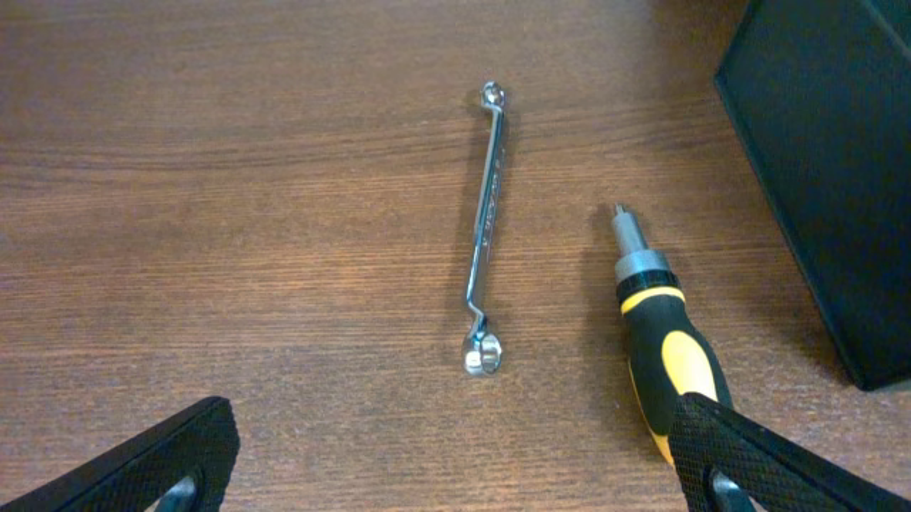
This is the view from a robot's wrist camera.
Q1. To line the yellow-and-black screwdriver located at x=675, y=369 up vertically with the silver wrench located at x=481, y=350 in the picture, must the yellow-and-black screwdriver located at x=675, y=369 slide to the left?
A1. yes

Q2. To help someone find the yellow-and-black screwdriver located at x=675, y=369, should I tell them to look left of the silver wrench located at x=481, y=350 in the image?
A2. no

